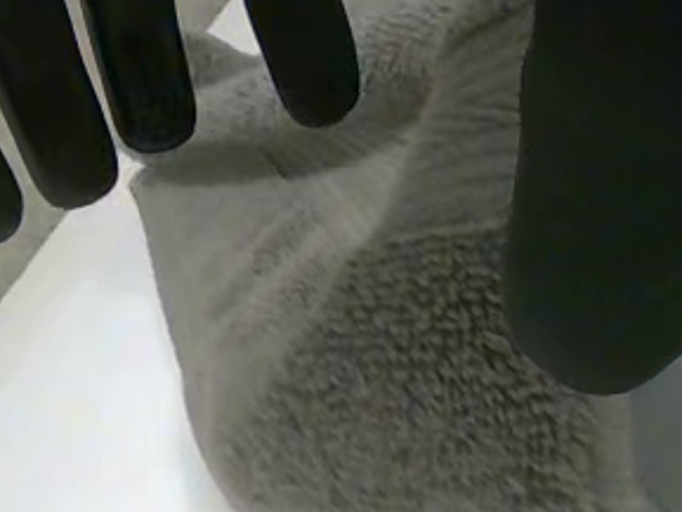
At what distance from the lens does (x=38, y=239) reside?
0.63 meters

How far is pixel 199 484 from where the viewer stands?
10.38 inches

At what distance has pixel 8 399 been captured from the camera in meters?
0.46

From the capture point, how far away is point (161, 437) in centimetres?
30.2
